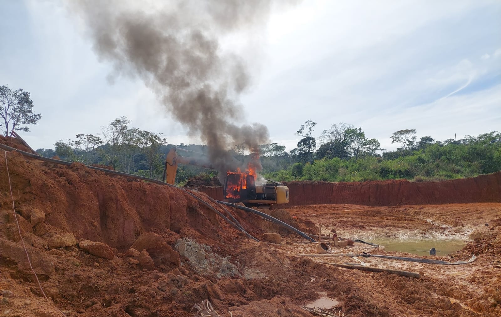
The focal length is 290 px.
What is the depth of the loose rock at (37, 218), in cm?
440.2
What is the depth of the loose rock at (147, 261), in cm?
498.0
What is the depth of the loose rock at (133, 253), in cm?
509.8
